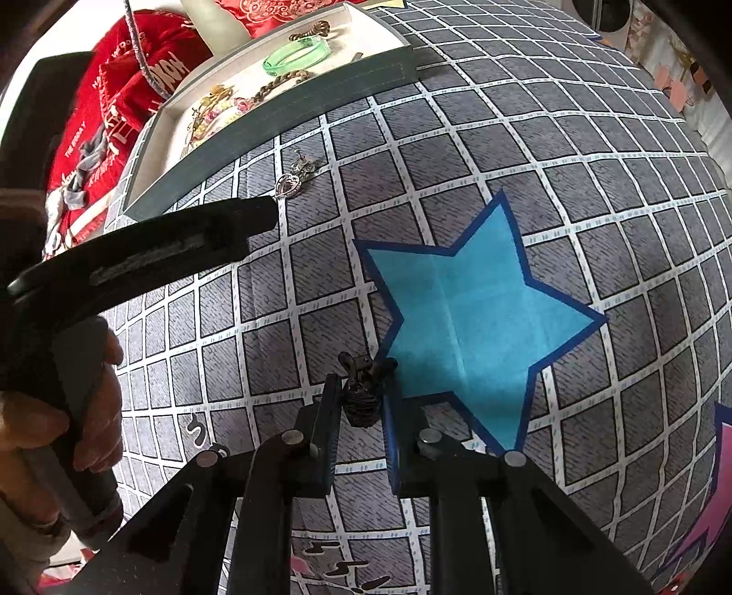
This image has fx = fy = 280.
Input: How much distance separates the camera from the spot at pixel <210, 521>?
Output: 4.6 centimeters
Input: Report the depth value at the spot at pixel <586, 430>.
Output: 9.5 centimeters
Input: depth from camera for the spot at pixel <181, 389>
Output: 16.9 centimeters
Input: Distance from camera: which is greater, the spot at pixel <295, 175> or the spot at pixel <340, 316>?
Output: The spot at pixel <295, 175>
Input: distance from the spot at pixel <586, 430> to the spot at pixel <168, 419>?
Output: 26.8 centimeters
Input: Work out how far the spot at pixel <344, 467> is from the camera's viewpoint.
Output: 12.7 centimeters
